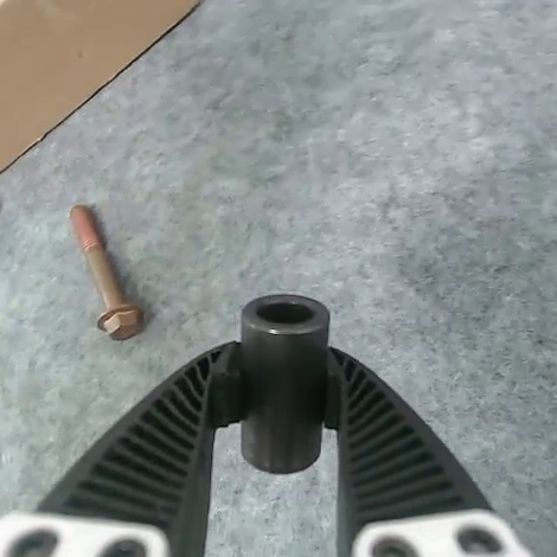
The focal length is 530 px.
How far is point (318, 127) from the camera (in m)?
0.25
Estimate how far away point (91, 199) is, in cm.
27.3
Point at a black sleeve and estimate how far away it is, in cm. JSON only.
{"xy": [282, 386], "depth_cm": 10.4}
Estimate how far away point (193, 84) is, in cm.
27.4
